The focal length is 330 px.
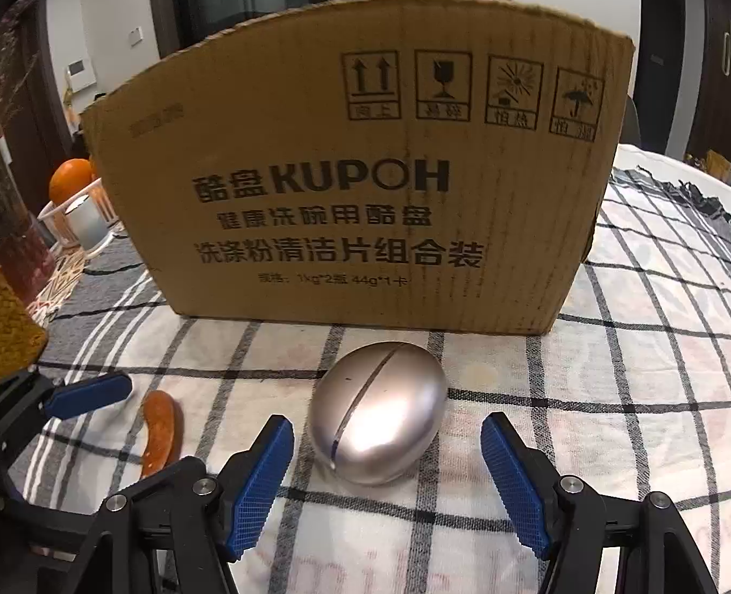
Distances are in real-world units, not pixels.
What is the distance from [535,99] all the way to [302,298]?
0.135m

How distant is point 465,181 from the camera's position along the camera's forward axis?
10.5 cm

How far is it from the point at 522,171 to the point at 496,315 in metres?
0.075

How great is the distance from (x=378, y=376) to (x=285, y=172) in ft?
0.274

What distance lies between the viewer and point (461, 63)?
76mm

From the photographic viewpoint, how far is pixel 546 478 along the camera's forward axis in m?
0.069

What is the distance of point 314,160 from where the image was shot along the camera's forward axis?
0.109 meters

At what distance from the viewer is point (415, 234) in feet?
0.412

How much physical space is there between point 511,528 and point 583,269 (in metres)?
0.175

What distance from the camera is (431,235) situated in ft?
0.409

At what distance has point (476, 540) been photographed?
9.4 cm

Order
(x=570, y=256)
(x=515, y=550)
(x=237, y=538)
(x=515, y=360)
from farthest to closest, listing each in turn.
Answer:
1. (x=515, y=360)
2. (x=570, y=256)
3. (x=515, y=550)
4. (x=237, y=538)

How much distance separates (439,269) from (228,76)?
0.112 metres

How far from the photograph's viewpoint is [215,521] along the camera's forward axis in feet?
0.199

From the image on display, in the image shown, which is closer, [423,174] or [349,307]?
[423,174]

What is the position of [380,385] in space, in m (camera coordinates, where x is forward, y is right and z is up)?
(0.118, 0.005, -0.032)

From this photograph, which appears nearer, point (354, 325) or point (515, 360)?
point (515, 360)

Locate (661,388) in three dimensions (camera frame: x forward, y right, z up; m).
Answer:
(0.122, 0.162, -0.045)

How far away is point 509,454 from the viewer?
0.270 ft

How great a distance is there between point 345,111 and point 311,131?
0.53 inches

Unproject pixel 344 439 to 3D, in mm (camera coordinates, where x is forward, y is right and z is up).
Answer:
(107, -8, -49)

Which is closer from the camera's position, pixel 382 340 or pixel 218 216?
pixel 218 216

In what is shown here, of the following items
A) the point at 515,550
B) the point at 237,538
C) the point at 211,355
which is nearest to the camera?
the point at 237,538
